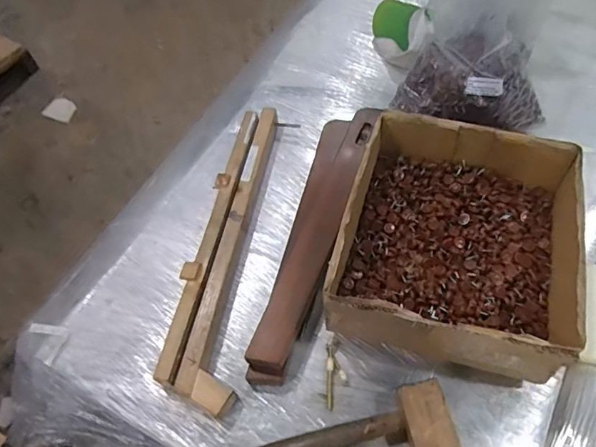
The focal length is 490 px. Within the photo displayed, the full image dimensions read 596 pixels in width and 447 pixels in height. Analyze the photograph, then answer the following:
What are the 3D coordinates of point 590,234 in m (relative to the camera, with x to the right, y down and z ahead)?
(0.469, 0.018, 0.752)

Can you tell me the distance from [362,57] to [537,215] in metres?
0.472

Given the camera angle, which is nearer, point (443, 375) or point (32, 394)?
point (443, 375)

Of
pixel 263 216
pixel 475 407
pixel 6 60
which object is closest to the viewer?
pixel 475 407

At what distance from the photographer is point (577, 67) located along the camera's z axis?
0.887m

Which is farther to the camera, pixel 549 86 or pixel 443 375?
pixel 549 86

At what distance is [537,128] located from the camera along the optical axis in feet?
2.696

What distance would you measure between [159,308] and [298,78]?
1.632 feet

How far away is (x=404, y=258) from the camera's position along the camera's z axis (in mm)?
683

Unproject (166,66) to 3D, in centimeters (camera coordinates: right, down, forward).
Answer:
(-50.4, -60.5, 191.8)

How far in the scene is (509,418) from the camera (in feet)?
1.959

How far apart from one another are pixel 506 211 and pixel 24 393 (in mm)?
734

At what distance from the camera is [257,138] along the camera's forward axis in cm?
81.1

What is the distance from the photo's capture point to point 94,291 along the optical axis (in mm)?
754

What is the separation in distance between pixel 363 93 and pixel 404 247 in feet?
1.185

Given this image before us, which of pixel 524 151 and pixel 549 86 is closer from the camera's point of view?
pixel 524 151

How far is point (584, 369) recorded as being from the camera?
0.616 m

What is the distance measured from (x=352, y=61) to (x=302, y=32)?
0.133 meters

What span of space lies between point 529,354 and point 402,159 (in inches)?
13.55

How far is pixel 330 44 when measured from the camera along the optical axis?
978mm

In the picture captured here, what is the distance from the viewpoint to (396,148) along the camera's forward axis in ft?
2.420

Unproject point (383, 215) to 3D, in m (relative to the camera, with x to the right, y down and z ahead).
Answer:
(0.126, -0.012, 0.707)

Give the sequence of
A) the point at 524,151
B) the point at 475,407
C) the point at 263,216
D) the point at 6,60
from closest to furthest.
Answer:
the point at 475,407 < the point at 524,151 < the point at 263,216 < the point at 6,60
